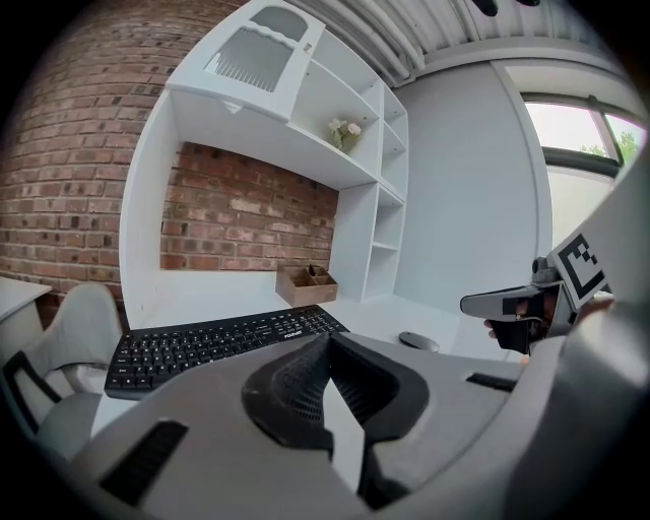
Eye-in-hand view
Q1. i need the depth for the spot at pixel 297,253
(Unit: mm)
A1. 742 mm.

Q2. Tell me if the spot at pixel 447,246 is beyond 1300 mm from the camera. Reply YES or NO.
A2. NO.

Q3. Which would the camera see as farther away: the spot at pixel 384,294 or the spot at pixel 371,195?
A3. The spot at pixel 384,294.

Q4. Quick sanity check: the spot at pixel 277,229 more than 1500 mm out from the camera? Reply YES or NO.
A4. NO.

